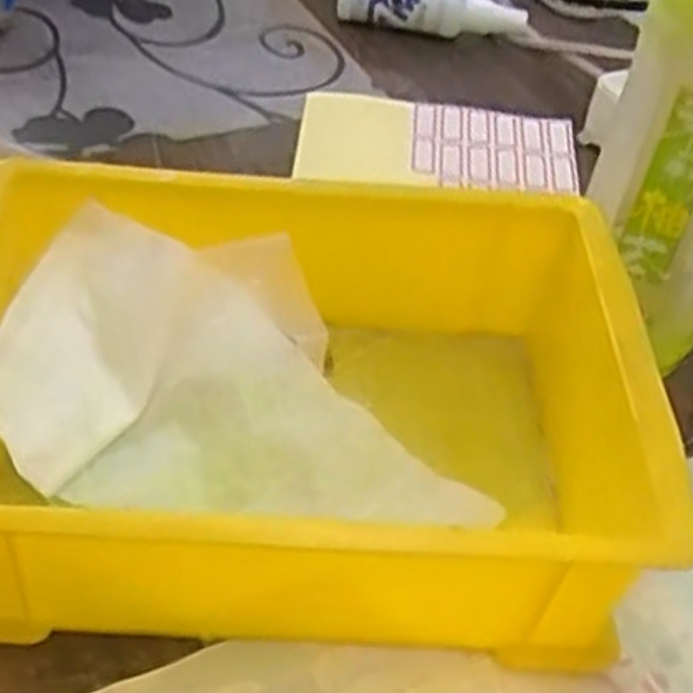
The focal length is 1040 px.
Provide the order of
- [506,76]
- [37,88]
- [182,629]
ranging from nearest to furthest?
[182,629]
[37,88]
[506,76]

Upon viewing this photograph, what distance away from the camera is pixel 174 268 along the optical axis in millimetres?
404

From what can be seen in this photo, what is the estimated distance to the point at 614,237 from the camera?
1.348ft

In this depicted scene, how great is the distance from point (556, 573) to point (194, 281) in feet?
0.60

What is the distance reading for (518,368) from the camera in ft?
1.45

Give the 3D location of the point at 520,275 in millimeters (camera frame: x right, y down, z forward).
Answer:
(70, -28, 433)

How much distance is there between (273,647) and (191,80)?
360mm

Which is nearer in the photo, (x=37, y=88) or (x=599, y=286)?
(x=599, y=286)

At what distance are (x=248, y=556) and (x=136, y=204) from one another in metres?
0.17

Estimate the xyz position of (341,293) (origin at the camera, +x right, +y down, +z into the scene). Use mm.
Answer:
(-3, -22, 443)

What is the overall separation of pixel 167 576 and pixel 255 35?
0.41 m

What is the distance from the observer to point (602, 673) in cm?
34.9

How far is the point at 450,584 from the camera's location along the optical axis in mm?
311

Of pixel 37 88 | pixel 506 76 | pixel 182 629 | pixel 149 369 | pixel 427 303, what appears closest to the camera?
pixel 182 629

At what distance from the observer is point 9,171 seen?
39.9cm

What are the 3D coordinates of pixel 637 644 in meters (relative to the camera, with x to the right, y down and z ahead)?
(0.101, 0.104, 0.361)

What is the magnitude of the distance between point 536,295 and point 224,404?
0.450 ft

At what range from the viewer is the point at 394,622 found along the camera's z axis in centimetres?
34.1

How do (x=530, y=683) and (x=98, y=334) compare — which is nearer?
(x=530, y=683)

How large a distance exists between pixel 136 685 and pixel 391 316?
0.638 ft

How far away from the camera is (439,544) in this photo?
297 millimetres

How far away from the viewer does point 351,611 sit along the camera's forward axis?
0.33 m

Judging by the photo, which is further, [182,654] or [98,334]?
[98,334]
